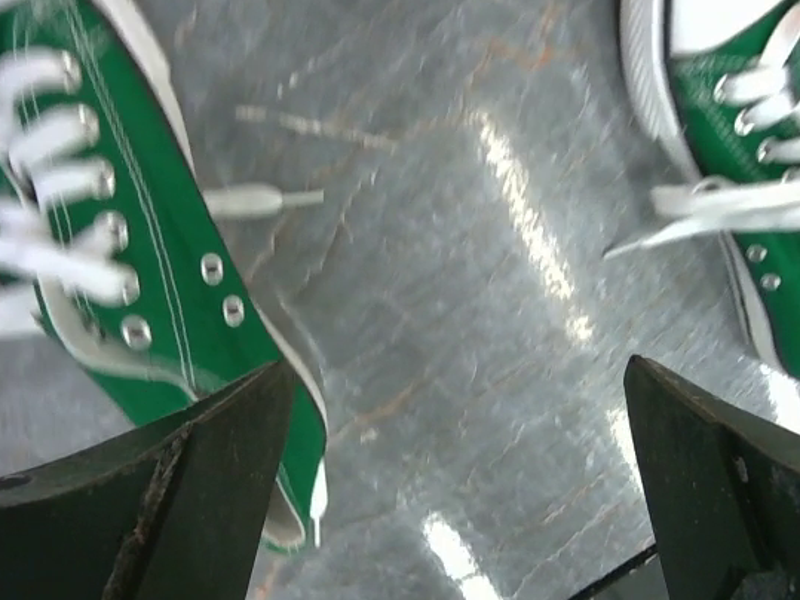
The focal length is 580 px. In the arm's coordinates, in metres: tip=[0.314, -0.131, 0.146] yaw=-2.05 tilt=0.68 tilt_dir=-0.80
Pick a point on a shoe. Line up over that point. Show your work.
Shoe: at (728, 77)
Going straight down, the gripper lands at: (391, 275)
Gap right in the picture ≈ 0.136 m
Gap up in the picture ≈ 0.087 m
Picture right, in the arm's axes = (cos(yaw), sin(yaw)) = (cos(-2.05), sin(-2.05)) = (-0.461, -0.887)
Picture up, in the arm's axes = (-sin(yaw), cos(yaw)) = (0.887, -0.461)
Move = gap right · picture right + gap up · picture up = 0.136 · (-0.461, -0.887) + 0.087 · (0.887, -0.461) = (0.014, -0.161) m
Target = tip + move = (0.314, -0.131) + (0.014, -0.161) = (0.328, -0.292) m
Distance to move = √(0.014² + (-0.161)²) = 0.162 m
Already lined up (within 0.02 m)? 0.162 ≥ 0.02, so no
